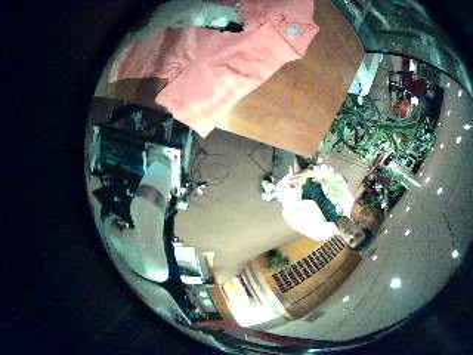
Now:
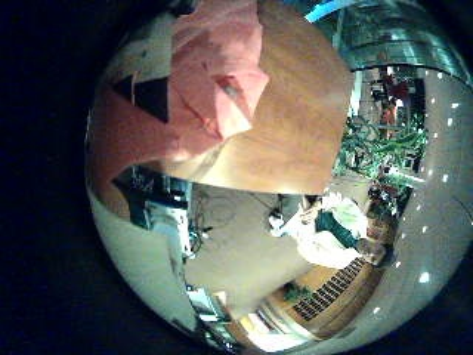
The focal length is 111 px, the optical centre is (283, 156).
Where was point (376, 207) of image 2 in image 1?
[367, 196]
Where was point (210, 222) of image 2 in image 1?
[206, 178]
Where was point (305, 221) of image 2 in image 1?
[292, 184]
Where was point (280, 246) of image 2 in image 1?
[269, 211]
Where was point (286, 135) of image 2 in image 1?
[279, 88]
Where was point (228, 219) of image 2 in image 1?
[223, 177]
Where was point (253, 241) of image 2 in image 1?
[245, 202]
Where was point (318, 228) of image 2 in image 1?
[304, 196]
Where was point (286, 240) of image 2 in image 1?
[275, 206]
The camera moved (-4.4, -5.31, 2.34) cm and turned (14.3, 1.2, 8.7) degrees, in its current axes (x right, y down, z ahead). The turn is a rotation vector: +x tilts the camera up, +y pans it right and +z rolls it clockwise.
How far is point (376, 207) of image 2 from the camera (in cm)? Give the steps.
Same point in image 1: (367, 196)
Lens distortion: too large to triangulate
Depth ≈ 441.2 cm
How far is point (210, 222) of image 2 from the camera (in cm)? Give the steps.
Same point in image 1: (206, 178)
Lens distortion: too large to triangulate
Depth ≈ 88.0 cm
